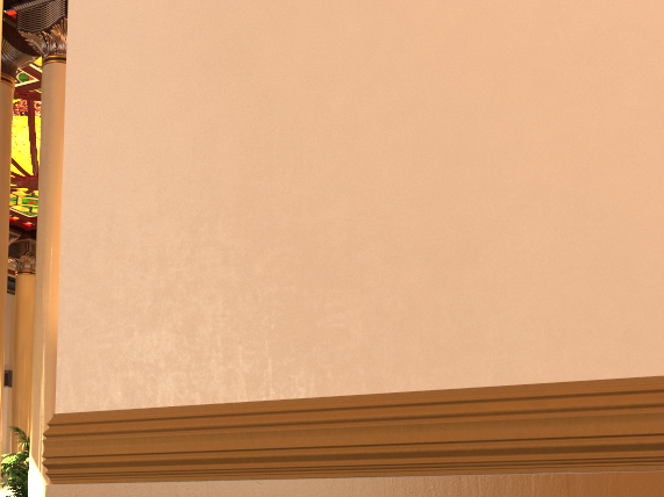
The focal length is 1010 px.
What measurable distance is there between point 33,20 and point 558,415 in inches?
345

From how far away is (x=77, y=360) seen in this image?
286 cm

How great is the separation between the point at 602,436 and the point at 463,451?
314mm

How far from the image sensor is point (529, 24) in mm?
2506

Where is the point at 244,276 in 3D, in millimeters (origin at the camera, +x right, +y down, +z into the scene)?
(-229, 75, 2680)

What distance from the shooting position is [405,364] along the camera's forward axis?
2418 mm

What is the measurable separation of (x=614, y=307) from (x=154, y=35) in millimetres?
1527

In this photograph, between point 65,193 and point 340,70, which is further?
point 65,193

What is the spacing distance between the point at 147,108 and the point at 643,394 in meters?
1.59

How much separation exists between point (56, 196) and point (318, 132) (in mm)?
7322

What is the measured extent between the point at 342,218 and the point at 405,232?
0.58 ft

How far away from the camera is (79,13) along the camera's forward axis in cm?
316

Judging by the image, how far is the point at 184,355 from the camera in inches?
106

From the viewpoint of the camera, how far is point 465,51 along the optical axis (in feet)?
8.41

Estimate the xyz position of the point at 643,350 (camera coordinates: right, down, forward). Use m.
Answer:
(0.67, 0.21, 2.18)

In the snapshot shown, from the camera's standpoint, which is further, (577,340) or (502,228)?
(502,228)

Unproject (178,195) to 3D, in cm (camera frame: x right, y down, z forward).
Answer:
(-42, -14, 284)

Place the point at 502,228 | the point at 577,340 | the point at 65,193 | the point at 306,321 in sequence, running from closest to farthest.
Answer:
the point at 577,340, the point at 502,228, the point at 306,321, the point at 65,193

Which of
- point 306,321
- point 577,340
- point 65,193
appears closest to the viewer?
point 577,340

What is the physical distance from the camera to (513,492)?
2.20m

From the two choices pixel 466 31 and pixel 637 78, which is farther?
pixel 466 31

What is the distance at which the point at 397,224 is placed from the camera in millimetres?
2524

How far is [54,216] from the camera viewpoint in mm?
9521
